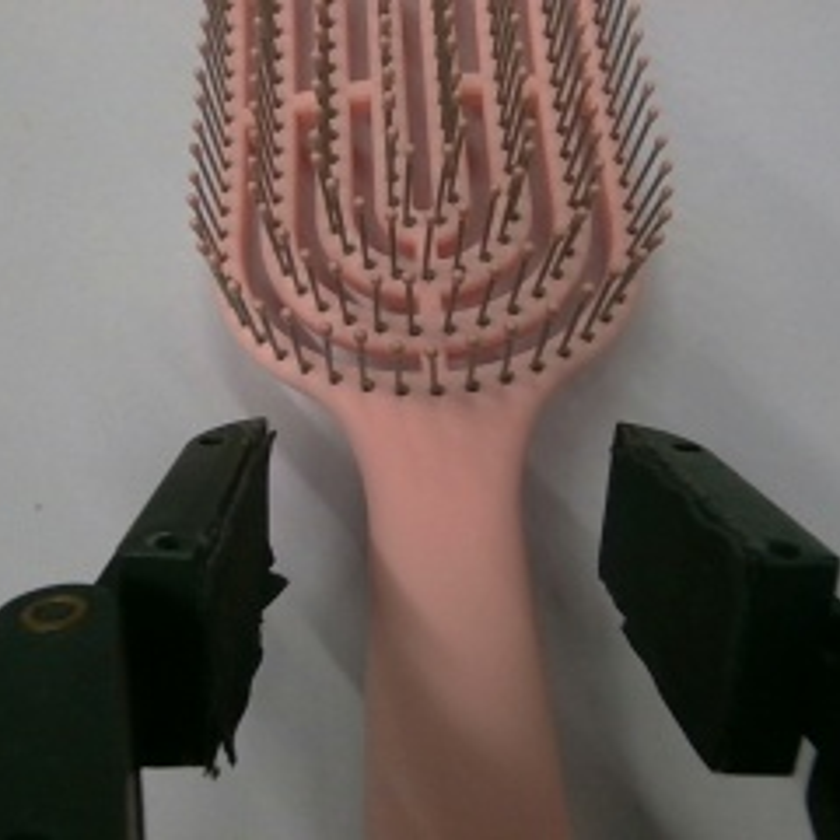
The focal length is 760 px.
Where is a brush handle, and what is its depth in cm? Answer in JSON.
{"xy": [463, 747], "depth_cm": 9.3}
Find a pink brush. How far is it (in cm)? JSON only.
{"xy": [432, 190], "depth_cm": 11.9}
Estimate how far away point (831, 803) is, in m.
0.064
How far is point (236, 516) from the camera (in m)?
0.076
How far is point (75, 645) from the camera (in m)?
0.059
